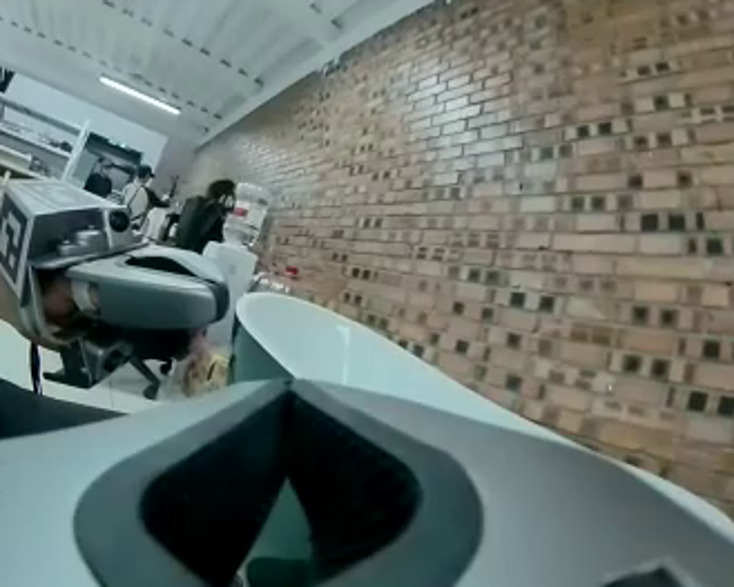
**Question:** Tell me how far into the scene the point at [594, 168] sits, measured from the camera.
A. 0.30 metres
B. 0.92 metres
C. 0.17 metres
D. 0.53 metres
**Answer:** B

**Question:** How far is the point at [351, 344] to the point at [217, 65]?
A. 2.07 metres
B. 3.73 metres
C. 6.72 metres
**Answer:** B

**Question:** Along the viewing direction, how far away is the point at [76, 23]?
A. 1.33 metres
B. 2.22 metres
**Answer:** B

**Question:** Which of the point at [32, 5] and the point at [103, 166] is at the greater distance from the camera?
A. the point at [103, 166]
B. the point at [32, 5]
**Answer:** A

**Question:** Is the distance from the camera to the point at [351, 344] smaller than the distance from the camera to the point at [217, 65]?
A. No
B. Yes
**Answer:** B

**Question:** From this vantage point, how far off is the point at [105, 293]?
A. 0.11 metres
B. 0.16 metres
C. 0.23 metres
**Answer:** B

